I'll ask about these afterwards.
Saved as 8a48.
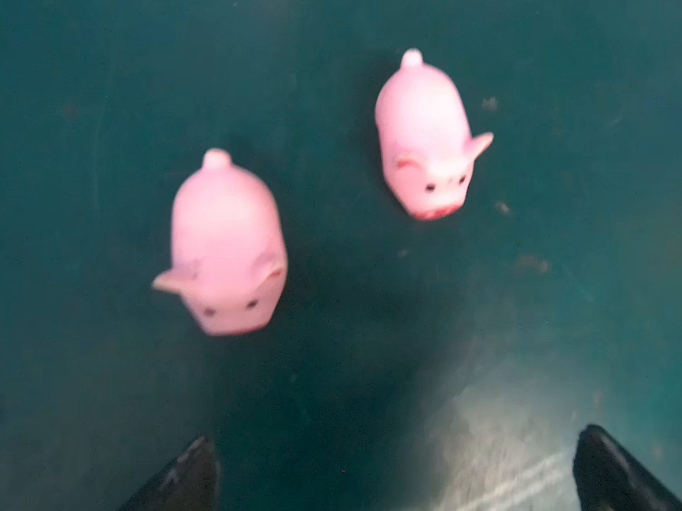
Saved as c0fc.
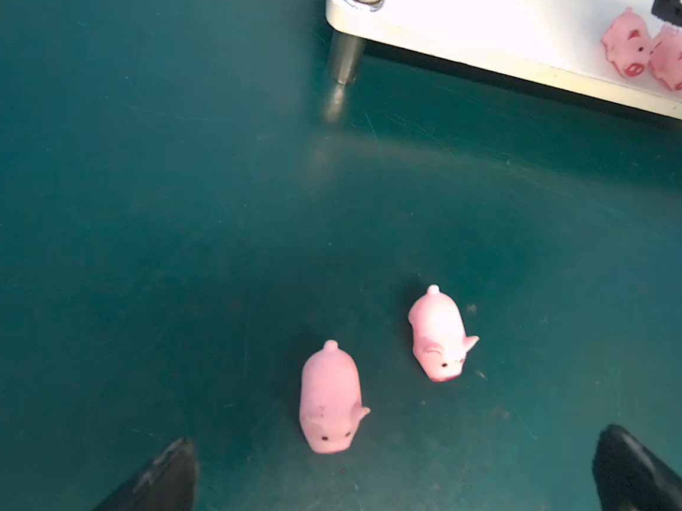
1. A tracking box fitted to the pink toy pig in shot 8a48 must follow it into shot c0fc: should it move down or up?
down
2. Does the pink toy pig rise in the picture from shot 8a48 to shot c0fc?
no
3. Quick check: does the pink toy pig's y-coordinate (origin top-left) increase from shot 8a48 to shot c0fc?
yes
